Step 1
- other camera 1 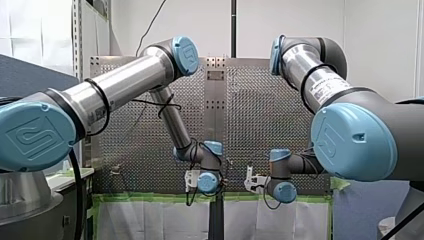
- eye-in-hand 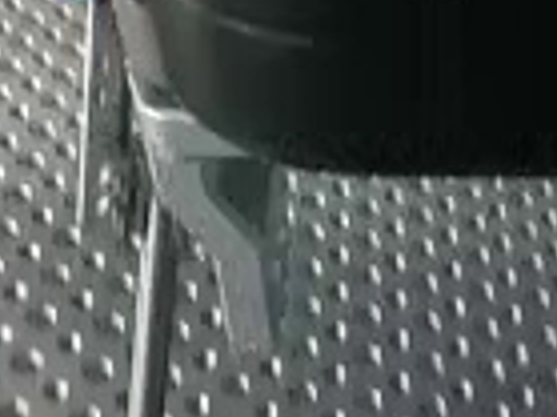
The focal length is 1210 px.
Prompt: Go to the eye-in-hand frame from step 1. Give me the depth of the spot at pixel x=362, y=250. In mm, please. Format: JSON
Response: {"estimate_mm": 422}

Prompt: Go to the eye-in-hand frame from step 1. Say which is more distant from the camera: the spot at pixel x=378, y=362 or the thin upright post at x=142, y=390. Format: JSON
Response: {"estimate": "spot at pixel x=378, y=362"}

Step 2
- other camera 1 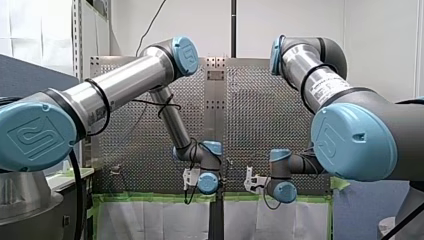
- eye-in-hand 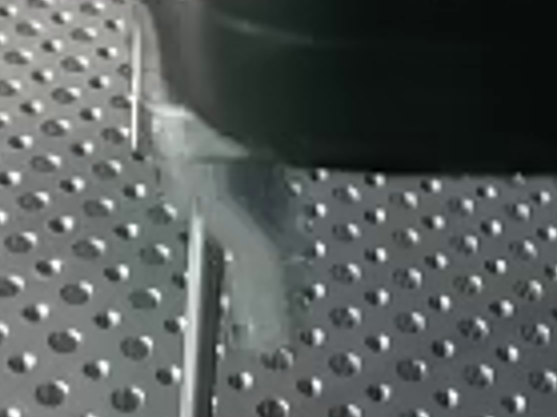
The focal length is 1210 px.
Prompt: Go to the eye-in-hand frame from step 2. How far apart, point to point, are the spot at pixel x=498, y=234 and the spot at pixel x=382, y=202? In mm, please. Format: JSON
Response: {"estimate_mm": 41}

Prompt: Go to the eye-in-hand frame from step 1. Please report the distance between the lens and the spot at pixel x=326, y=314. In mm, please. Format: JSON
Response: {"estimate_mm": 393}

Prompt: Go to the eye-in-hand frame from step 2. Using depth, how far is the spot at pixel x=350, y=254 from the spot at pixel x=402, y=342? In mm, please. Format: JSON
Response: {"estimate_mm": 41}

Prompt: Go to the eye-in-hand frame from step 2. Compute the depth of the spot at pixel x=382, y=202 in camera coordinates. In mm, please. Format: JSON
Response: {"estimate_mm": 413}

